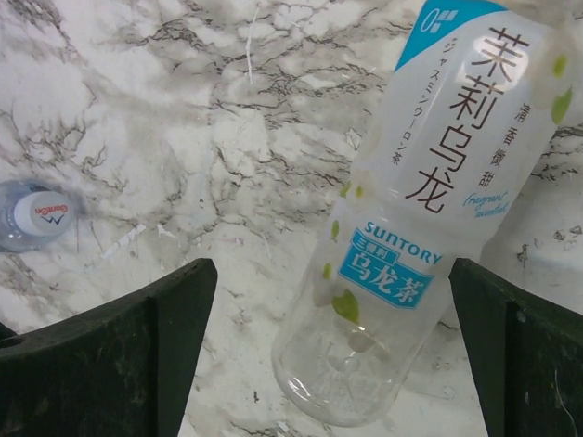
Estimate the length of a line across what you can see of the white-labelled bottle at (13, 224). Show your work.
Physical size ~ 5.1 cm
Opposite edges: (12, 181), (14, 251)
Size in pixels = sqrt((14 - 12)**2 + (251 - 181)**2) = 70 px
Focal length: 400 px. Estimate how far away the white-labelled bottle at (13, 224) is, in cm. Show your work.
Depth = focal length * physical size / size in pixels = 400 * 5.1 / 70 = 29.1 cm
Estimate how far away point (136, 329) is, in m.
0.09
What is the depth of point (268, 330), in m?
0.26
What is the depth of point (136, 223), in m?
0.29
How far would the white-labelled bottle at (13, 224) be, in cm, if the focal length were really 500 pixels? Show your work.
Depth = focal length * physical size / size in pixels = 500 * 5.1 / 70 = 36.4 cm
